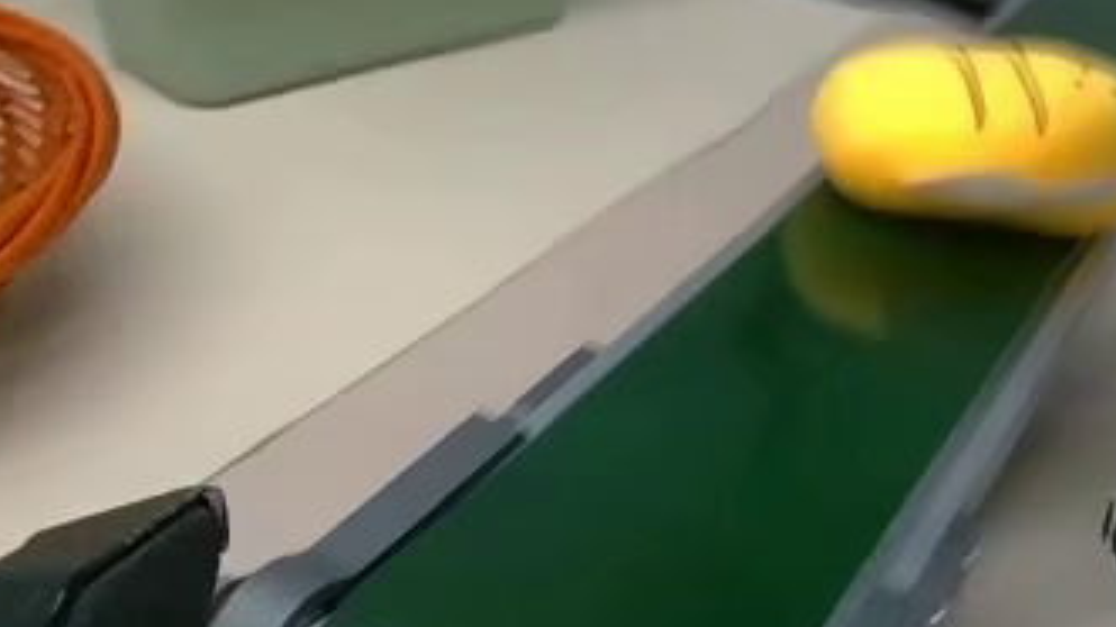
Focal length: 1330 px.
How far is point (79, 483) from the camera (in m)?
0.365
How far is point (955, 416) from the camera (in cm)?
29.9
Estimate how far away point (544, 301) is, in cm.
46.6
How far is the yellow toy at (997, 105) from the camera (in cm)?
36.3
